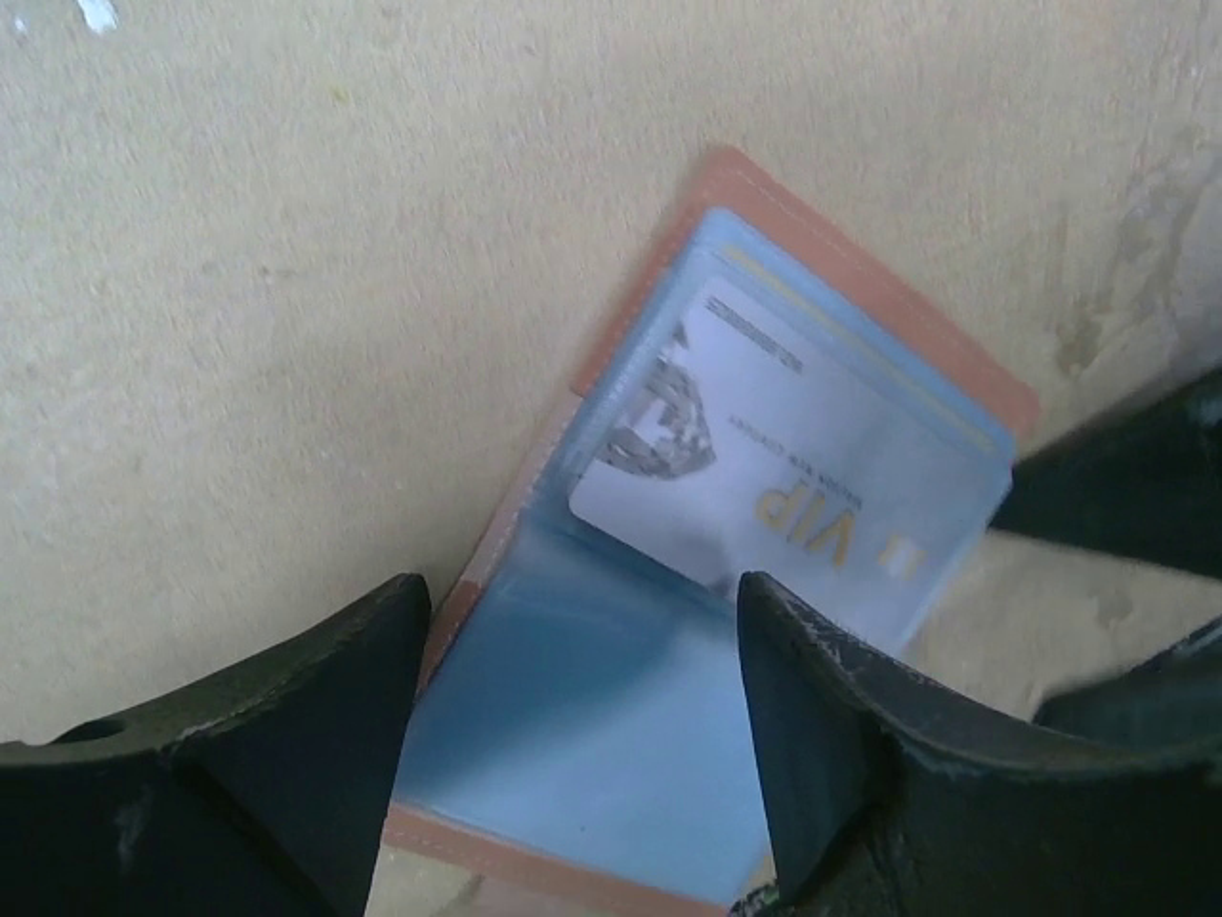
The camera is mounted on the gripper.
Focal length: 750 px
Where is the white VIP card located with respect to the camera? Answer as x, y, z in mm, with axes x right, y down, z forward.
(28, -2, 152)
